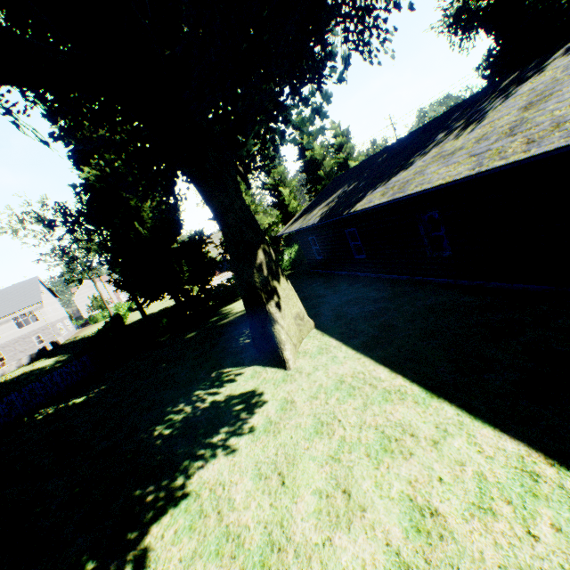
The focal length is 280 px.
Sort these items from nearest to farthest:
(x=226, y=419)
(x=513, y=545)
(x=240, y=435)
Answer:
(x=513, y=545)
(x=240, y=435)
(x=226, y=419)

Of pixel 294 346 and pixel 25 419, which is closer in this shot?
pixel 294 346

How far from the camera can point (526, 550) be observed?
3.12m

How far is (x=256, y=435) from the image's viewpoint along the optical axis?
22.0 feet

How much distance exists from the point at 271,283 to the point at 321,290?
6.50m

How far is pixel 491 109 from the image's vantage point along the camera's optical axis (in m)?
8.66

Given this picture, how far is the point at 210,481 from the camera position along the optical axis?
596cm

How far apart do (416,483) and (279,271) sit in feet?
24.3

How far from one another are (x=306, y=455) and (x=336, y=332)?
508 cm

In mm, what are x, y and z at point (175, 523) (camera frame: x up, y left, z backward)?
(-4461, 2043, -5336)

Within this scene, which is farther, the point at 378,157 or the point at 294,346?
the point at 378,157

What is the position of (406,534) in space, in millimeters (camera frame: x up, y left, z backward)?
(-3243, -1578, -3699)

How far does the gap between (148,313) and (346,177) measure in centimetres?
3635

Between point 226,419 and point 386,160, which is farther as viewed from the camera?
point 386,160

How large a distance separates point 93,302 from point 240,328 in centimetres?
8034

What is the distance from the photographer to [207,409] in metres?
8.80

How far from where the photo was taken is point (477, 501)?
3.72m

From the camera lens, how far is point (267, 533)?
4.45 metres

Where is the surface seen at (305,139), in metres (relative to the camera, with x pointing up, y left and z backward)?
(15.13, -2.08, -29.61)

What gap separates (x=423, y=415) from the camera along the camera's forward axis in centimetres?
533

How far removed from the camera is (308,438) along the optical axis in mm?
5961

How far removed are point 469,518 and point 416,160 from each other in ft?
33.3

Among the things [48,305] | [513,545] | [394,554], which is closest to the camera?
[513,545]
